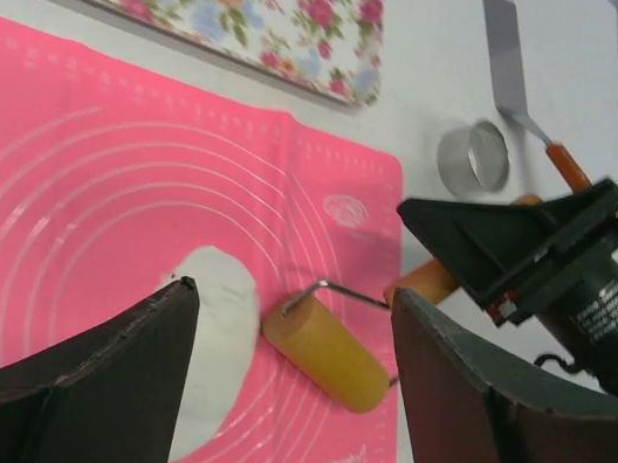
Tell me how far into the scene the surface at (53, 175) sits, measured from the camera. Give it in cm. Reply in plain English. 26.5 centimeters from the camera.
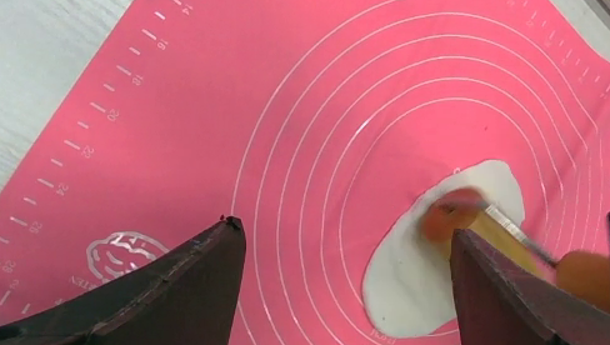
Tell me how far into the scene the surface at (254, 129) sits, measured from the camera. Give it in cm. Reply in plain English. 27.1 centimeters from the camera.
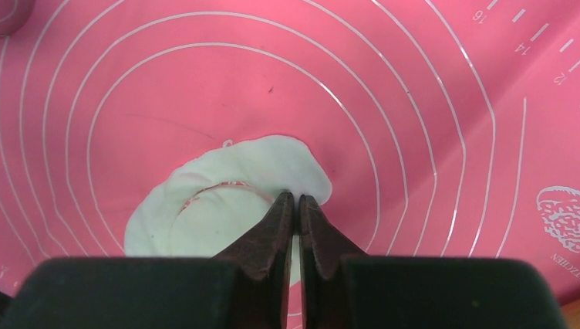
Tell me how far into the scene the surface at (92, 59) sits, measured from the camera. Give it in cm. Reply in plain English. 14.7 centimeters from the camera.
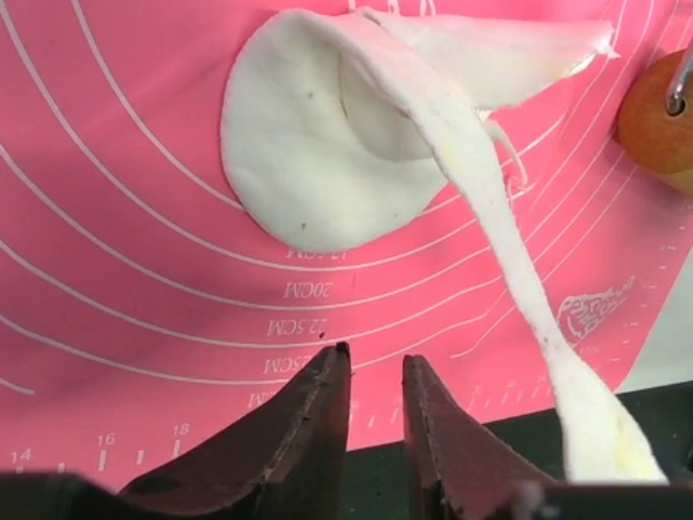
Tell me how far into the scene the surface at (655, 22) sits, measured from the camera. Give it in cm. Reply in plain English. 19.9 centimeters from the camera.
